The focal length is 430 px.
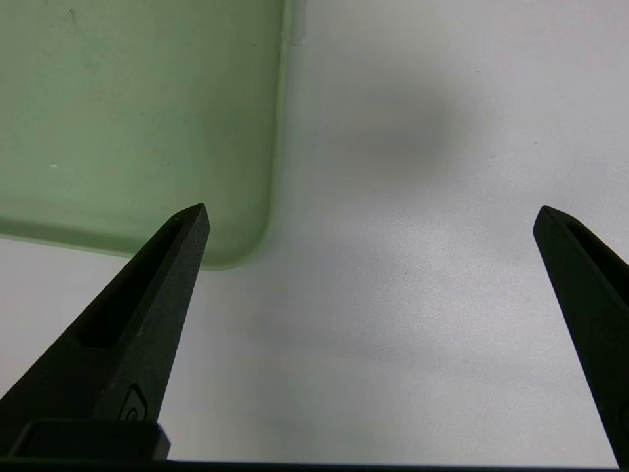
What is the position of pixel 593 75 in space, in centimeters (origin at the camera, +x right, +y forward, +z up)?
(12.2, 17.9, 7.0)

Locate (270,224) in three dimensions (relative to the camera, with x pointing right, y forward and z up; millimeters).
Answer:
(-22, 222, 6)

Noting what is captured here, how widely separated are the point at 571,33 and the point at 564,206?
0.076 metres

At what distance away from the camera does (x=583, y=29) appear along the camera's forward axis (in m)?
0.176

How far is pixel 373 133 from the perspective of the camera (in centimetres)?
20.1

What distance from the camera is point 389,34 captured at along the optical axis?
0.189 m

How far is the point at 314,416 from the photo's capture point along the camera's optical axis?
0.250m

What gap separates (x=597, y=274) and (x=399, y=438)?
0.630ft

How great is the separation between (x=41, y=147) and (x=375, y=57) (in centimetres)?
18.0

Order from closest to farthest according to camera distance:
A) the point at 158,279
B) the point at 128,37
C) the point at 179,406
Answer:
1. the point at 158,279
2. the point at 128,37
3. the point at 179,406

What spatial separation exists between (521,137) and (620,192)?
5.3 cm

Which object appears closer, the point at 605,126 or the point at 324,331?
the point at 605,126

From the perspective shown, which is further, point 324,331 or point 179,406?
point 179,406

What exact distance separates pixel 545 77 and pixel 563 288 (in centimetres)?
12.4

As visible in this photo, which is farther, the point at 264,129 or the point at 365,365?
the point at 365,365

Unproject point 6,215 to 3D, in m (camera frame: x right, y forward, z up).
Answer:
(-0.173, 0.245, 0.012)

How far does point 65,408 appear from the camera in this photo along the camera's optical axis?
6.3cm

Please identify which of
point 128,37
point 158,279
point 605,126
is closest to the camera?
point 158,279

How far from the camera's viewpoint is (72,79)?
21.8cm

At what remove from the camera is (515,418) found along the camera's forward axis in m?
0.228

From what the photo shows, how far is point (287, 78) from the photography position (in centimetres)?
20.1

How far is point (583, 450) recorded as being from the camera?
0.743 ft

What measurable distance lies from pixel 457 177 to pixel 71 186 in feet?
0.661
